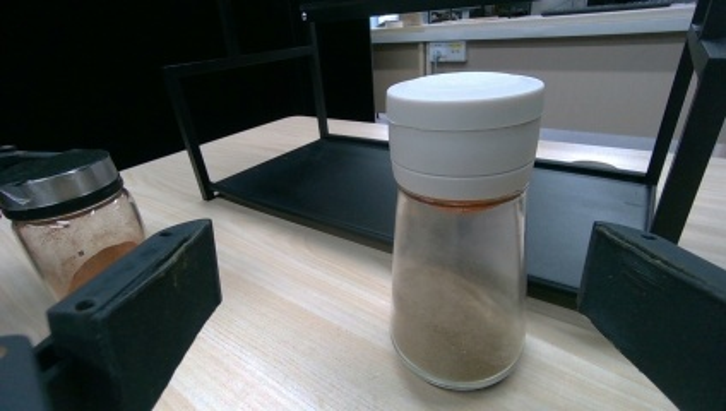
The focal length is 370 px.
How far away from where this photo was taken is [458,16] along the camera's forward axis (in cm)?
170.0

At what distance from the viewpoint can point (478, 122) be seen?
0.374 ft

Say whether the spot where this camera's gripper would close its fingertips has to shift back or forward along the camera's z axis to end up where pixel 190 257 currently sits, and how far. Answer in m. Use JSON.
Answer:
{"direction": "back", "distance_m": 0.033}

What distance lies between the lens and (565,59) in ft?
4.598

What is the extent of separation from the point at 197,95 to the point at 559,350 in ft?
4.460

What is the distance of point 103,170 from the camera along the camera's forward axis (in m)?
0.209

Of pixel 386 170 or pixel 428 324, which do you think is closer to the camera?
pixel 428 324

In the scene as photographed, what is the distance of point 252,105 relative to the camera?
1432 mm

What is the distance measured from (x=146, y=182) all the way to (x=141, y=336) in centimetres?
44.2

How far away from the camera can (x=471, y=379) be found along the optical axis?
0.162 meters

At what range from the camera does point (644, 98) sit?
1.291 m

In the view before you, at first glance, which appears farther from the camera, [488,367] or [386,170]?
[386,170]

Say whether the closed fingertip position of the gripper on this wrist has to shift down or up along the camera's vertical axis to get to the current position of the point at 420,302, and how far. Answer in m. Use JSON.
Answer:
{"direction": "down", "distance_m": 0.031}

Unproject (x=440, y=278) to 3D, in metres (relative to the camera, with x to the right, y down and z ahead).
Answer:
(0.031, 0.028, 0.146)

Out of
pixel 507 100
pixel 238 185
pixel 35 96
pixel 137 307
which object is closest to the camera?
pixel 137 307

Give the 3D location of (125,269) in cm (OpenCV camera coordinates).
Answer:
(-4.3, 1.1, 6.7)

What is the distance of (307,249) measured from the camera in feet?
0.933

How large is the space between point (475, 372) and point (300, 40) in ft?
4.827

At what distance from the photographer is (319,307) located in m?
0.226

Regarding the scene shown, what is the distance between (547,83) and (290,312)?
157.8cm

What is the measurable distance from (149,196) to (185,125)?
0.364 ft

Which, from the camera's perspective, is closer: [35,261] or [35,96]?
[35,261]

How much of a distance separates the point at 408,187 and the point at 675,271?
82mm

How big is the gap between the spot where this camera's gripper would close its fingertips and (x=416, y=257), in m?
0.039

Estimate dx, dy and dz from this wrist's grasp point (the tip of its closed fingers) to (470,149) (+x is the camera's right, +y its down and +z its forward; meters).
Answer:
(0.025, -0.026, 0.006)

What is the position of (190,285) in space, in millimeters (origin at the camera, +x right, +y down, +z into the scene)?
(-36, 17, 79)

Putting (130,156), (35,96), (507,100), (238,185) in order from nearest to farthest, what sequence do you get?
(507,100)
(238,185)
(35,96)
(130,156)
